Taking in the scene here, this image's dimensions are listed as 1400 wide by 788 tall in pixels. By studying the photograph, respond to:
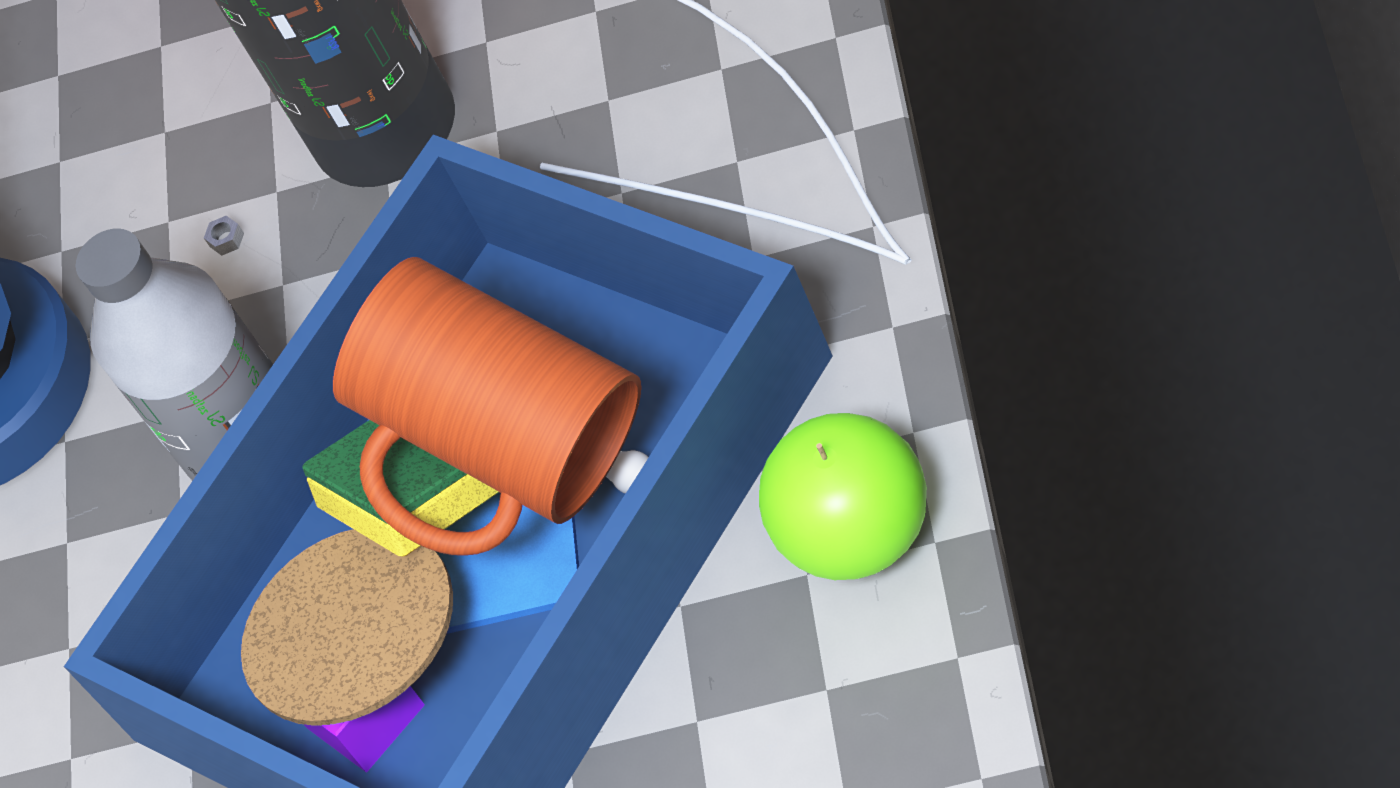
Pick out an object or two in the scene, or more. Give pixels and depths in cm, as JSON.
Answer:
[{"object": "mug", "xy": [480, 401], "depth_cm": 135.2}, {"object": "bottle", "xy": [169, 344], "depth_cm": 140.3}]

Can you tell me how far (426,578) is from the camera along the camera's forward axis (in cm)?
139.8

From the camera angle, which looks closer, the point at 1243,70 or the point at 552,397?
the point at 552,397

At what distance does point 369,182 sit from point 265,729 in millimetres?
296

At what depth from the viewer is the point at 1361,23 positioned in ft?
6.384

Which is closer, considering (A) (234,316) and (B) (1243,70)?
(A) (234,316)

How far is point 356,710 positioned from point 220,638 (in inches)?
4.92

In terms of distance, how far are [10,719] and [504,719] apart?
285 millimetres

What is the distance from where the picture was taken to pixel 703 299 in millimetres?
1460

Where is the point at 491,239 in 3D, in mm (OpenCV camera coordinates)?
(-100, -74, 1539)

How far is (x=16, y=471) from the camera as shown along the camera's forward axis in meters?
1.543

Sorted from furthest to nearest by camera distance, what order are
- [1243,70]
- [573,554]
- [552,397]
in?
[1243,70] → [573,554] → [552,397]

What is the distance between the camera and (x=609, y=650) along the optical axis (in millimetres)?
1375

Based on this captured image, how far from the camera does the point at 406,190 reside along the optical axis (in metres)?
1.481

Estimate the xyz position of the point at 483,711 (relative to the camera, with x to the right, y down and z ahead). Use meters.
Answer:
(-0.095, 0.139, 1.409)

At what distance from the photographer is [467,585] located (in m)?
1.440

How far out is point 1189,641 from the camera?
2.099m

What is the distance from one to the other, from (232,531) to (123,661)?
0.258 ft
